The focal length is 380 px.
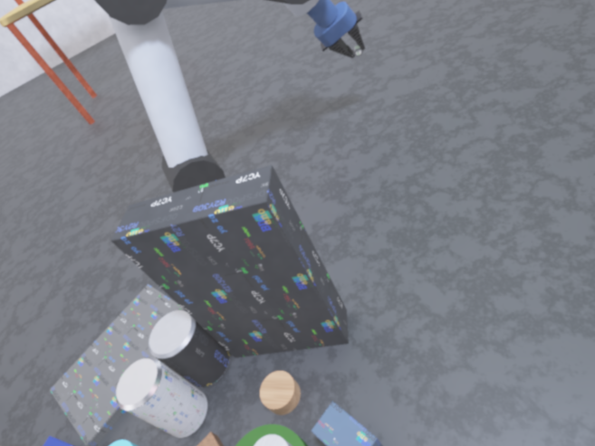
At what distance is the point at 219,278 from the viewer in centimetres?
44.0

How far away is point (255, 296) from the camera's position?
464mm

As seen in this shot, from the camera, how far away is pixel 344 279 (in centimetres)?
61.8

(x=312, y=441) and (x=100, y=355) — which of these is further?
(x=100, y=355)

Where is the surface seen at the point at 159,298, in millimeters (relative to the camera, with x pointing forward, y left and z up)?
(716, 259, -144)

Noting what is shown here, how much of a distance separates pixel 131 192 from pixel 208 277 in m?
0.77

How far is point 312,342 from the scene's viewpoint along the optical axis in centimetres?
54.3

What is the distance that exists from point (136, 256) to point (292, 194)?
445 mm

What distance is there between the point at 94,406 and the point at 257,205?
1.597ft

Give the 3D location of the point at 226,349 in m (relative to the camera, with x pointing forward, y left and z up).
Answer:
(0.571, 0.106, -0.190)

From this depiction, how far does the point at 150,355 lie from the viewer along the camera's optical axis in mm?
631

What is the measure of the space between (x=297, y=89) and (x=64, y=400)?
95.8 centimetres

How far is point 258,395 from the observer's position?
537 mm

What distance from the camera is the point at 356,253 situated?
0.65m

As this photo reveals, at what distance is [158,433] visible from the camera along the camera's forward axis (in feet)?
1.81
